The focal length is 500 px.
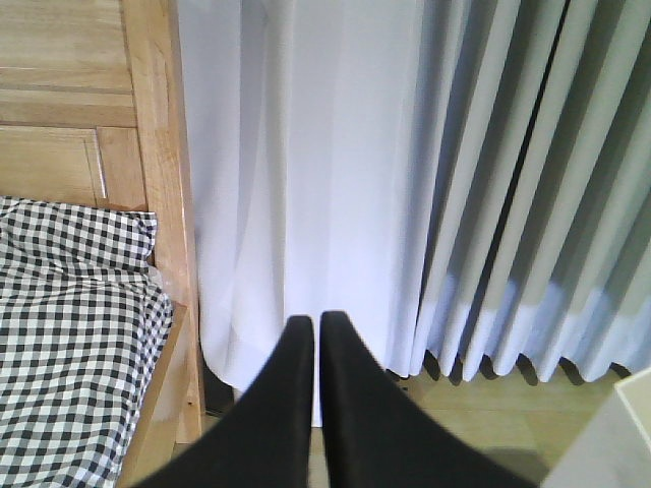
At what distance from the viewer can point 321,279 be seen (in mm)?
1012

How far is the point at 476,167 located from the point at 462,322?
0.399 m

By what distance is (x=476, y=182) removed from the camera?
111.5 centimetres

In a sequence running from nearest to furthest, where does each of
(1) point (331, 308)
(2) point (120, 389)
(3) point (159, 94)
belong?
(2) point (120, 389)
(3) point (159, 94)
(1) point (331, 308)

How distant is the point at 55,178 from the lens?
833mm

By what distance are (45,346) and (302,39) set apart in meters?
0.579

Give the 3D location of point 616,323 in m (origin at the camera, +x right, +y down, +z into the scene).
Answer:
(0.754, 0.252, 1.266)

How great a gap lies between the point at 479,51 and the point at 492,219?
36.2cm

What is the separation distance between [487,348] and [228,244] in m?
0.786

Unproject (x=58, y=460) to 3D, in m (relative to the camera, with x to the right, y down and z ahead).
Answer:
(-0.272, 0.253, 0.541)

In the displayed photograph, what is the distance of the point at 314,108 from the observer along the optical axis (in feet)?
2.865

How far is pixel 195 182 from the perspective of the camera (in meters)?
0.944

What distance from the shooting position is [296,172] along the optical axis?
35.19 inches

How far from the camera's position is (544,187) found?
113.0 centimetres

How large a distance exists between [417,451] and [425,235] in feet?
3.514

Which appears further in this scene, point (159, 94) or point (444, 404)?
point (444, 404)

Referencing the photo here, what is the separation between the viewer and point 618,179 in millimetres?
1071

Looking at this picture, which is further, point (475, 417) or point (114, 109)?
point (475, 417)

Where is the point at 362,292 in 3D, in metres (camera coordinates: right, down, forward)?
(0.099, 0.142, 1.030)

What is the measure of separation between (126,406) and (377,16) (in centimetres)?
68.9

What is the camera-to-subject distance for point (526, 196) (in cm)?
107.0

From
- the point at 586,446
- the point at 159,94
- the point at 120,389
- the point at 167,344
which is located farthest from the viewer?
the point at 167,344

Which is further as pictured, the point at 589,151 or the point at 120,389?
the point at 589,151
